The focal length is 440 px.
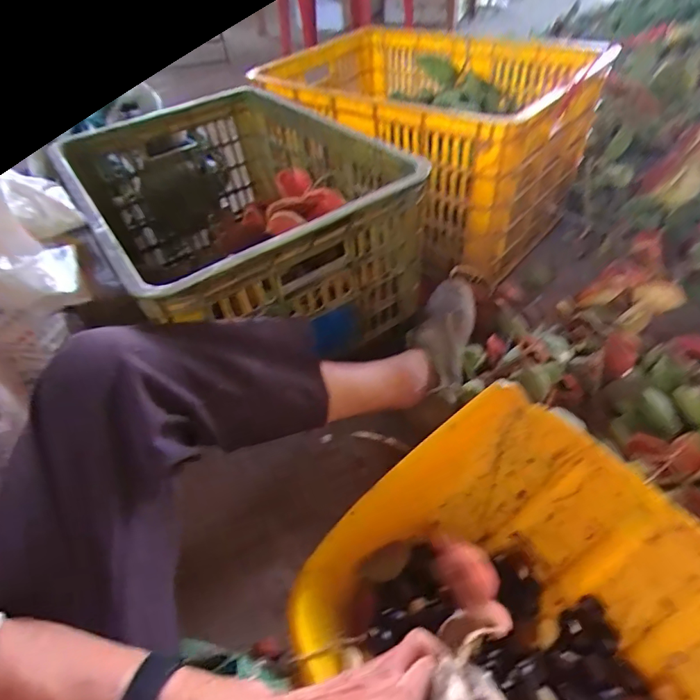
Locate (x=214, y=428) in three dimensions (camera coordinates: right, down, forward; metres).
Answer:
(-0.139, 0.080, 0.452)

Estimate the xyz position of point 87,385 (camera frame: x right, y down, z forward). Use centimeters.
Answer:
(-21.9, 3.0, 36.7)

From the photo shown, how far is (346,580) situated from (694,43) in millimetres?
1551

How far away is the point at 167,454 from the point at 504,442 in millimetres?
371

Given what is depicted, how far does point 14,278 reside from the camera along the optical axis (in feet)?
1.369

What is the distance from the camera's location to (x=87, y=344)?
0.391 meters

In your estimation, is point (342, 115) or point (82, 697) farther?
point (342, 115)

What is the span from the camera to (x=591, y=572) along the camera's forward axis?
1.425ft

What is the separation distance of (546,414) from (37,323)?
59.9 centimetres

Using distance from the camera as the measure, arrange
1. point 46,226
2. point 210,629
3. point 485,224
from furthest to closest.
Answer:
point 485,224
point 210,629
point 46,226

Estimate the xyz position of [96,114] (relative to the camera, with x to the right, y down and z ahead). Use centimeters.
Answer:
(-44.2, -41.0, 76.7)

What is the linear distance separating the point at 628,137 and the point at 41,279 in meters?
1.140

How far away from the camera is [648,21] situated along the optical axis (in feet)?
4.849

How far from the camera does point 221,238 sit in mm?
747

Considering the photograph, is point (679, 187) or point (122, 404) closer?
point (122, 404)

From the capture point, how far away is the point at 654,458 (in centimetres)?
54.6

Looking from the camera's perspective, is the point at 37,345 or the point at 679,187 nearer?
the point at 37,345

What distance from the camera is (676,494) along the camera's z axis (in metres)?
0.534

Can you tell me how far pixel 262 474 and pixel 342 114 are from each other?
2.107 feet

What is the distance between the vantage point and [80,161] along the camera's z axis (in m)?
0.781

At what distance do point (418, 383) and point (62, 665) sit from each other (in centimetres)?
45.6

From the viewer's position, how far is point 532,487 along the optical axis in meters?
0.495

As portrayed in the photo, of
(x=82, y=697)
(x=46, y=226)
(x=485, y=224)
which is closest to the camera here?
(x=82, y=697)
